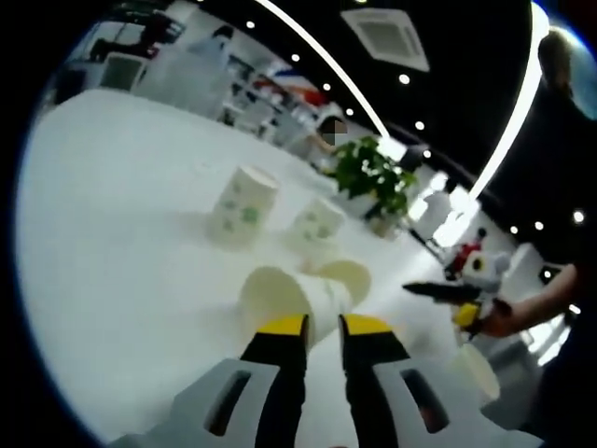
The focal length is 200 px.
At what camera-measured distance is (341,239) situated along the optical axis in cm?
46.6

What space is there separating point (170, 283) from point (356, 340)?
0.145 metres

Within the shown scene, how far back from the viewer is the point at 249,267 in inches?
8.10

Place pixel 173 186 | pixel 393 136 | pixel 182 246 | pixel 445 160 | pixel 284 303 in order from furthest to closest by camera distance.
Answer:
1. pixel 393 136
2. pixel 445 160
3. pixel 173 186
4. pixel 182 246
5. pixel 284 303

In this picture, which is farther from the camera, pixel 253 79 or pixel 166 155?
pixel 253 79

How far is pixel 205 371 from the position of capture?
0.294 ft

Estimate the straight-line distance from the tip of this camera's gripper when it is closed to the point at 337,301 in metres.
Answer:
0.019

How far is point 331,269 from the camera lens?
0.640ft

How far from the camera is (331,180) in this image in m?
1.300

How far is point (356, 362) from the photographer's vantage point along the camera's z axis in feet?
0.215

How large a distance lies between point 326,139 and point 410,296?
4.653 feet

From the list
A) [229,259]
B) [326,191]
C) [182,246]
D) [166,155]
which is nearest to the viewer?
[182,246]

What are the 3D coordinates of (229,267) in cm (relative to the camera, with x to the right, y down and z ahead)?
(-9.2, 3.8, 18.6)

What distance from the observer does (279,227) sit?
12.78 inches

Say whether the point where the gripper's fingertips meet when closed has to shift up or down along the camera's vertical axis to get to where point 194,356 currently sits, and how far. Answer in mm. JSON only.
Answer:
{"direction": "down", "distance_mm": 34}

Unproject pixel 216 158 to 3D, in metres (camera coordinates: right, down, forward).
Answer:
(-0.240, -0.167, 0.397)

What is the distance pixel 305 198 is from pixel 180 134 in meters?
0.397

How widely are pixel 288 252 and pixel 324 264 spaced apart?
0.322 ft

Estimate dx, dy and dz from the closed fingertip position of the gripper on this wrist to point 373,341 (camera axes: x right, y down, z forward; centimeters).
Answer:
(2.7, 0.1, -4.5)

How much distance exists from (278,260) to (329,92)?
6502 mm

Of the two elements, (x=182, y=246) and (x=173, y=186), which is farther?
(x=173, y=186)

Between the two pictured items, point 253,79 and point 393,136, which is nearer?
point 253,79

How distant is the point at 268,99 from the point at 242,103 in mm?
705

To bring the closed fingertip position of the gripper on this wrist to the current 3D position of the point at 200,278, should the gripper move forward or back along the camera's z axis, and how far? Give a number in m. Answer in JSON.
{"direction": "forward", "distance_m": 0.026}

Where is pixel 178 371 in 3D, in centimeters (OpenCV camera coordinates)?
(-8.9, 8.9, 7.7)

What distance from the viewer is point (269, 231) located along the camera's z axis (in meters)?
0.291

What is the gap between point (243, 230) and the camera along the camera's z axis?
0.666 ft
